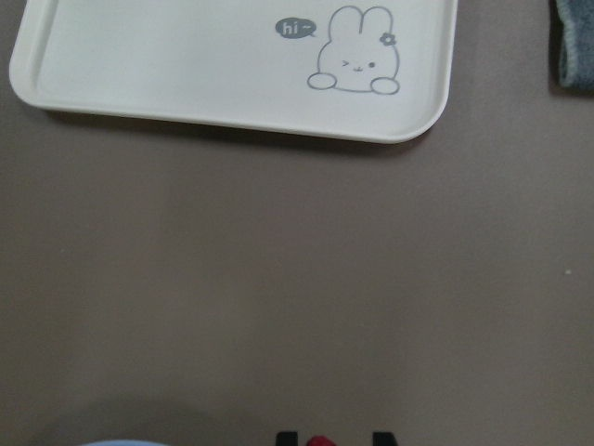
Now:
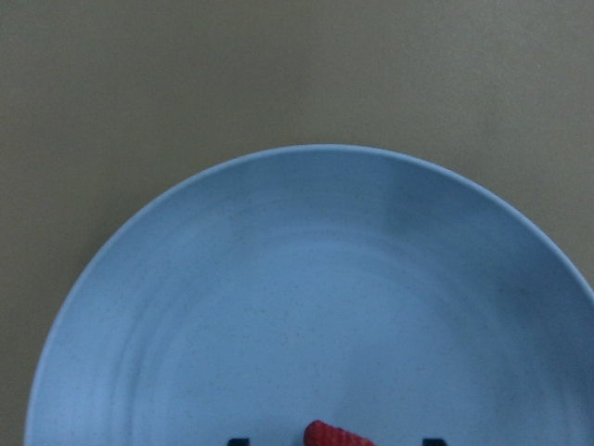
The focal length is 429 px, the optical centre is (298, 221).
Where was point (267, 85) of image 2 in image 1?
[124, 356]
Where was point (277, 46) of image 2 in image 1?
[133, 325]
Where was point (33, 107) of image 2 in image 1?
out of view
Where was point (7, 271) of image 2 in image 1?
out of view
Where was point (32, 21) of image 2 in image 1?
out of view
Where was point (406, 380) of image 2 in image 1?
out of view
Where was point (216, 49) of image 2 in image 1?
[90, 324]
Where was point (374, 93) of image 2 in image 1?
[199, 369]
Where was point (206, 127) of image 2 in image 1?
[79, 387]
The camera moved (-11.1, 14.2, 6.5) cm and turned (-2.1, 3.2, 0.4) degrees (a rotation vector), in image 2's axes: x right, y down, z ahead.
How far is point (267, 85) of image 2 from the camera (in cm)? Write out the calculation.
Match in image 1: (124, 356)
Lens distortion: small
Corrected for the turn = (124, 356) rotated by (2.1, -3.2, -0.4) degrees = (98, 343)
Parallax in y = 343 - 85 = 258 px
Pixels from centre = 343 - 221 = 122 px
Depth = (focal length * move down - pixels from centre * move ahead) / parallax = (429 * 14.2 - 122 * 6.5) / 258 = (6091.8 - 793) / 258 = 5298.8 / 258 = 20.5 cm
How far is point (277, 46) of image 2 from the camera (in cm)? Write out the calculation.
Match in image 1: (133, 325)
Lens distortion: small
Corrected for the turn = (133, 325) rotated by (2.1, -3.2, -0.4) degrees = (107, 312)
Parallax in y = 312 - 46 = 266 px
Pixels from centre = 312 - 221 = 91 px
Depth = (focal length * move down - pixels from centre * move ahead) / parallax = (429 * 14.2 - 91 * 6.5) / 266 = (6091.8 - 591.5) / 266 = 5500.3 / 266 = 20.7 cm
